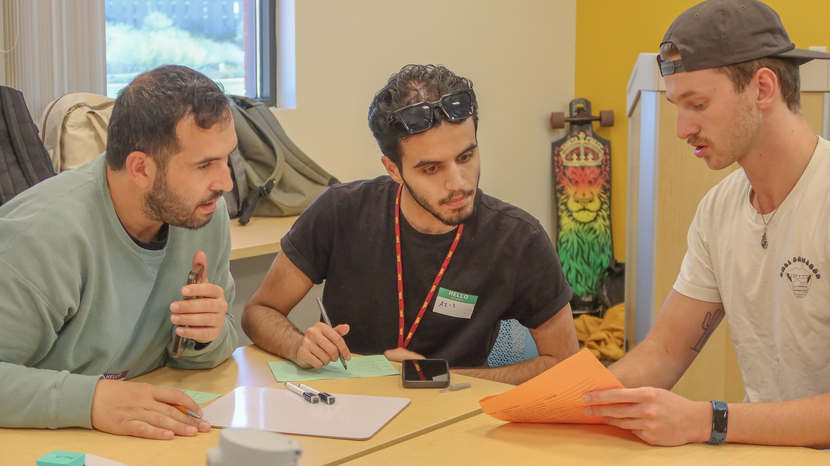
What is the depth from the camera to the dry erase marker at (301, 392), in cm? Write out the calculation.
Opposite edges: (284, 384), (318, 401)
True span across the view ≈ 7.1 cm
Span in pixels = √((318 - 284)² + (401 - 384)²) = 38 px
Focal length ≈ 700 px
Depth = focal length · true span / span in pixels = 700 · 7.1 / 38 = 130.8 cm
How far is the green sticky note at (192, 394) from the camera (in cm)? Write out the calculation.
Opposite edges: (158, 386), (220, 396)
True span across the view ≈ 11.6 cm
Span in pixels = √((220 - 158)² + (396 - 386)²) = 63 px
Depth = focal length · true span / span in pixels = 700 · 11.6 / 63 = 128.9 cm
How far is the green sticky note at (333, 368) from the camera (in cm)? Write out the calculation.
Opposite edges: (272, 372), (392, 365)
True span across the view ≈ 25.2 cm
Span in pixels = √((392 - 272)² + (372 - 365)²) = 120 px
Depth = focal length · true span / span in pixels = 700 · 25.2 / 120 = 147.0 cm
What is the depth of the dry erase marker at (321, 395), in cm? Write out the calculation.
Opposite edges: (298, 386), (335, 401)
True span across the view ≈ 7.2 cm
Span in pixels = √((335 - 298)² + (401 - 386)²) = 40 px
Depth = focal length · true span / span in pixels = 700 · 7.2 / 40 = 126.0 cm
